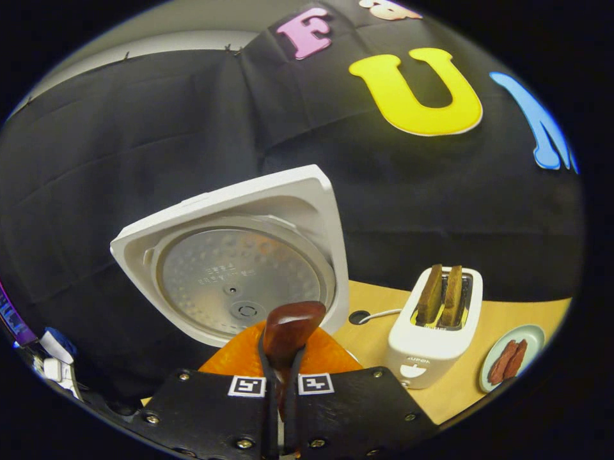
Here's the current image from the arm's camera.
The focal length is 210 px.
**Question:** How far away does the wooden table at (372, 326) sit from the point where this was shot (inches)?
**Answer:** 16.0 inches

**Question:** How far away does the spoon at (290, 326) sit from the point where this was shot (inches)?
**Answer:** 3.2 inches

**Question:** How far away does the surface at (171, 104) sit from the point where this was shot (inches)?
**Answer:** 20.8 inches

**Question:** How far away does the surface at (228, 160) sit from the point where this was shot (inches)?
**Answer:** 23.6 inches

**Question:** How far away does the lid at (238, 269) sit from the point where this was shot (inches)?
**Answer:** 6.2 inches

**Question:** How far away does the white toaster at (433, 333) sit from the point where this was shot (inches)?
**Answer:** 7.3 inches

